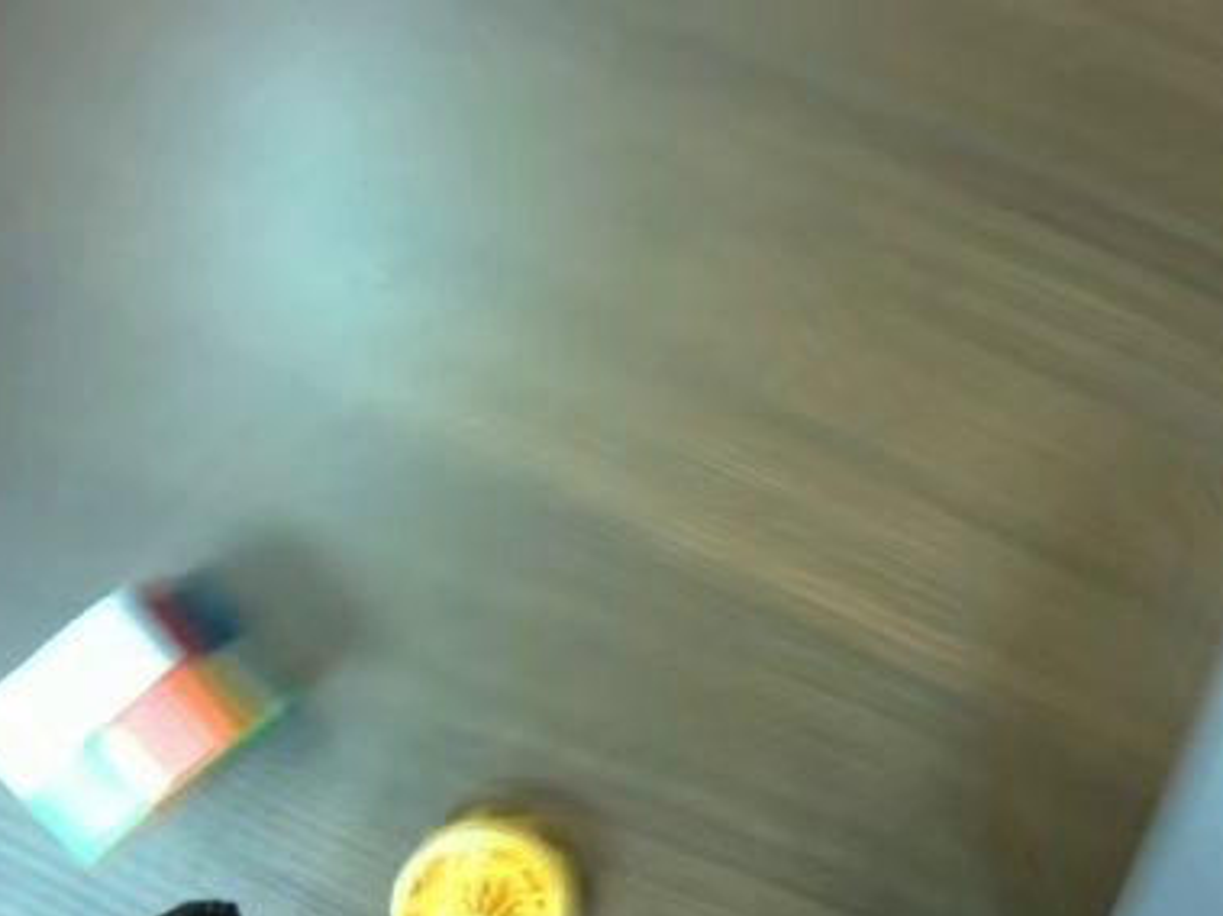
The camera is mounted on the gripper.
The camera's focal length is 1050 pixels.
Roughly how long would you say the multicoloured cube at pixel (133,698) is (metres)? Format: JSON
=> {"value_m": 0.074}
Hey, how wide's the multicoloured cube at pixel (133,698) (metres)? Format: JSON
=> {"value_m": 0.050}
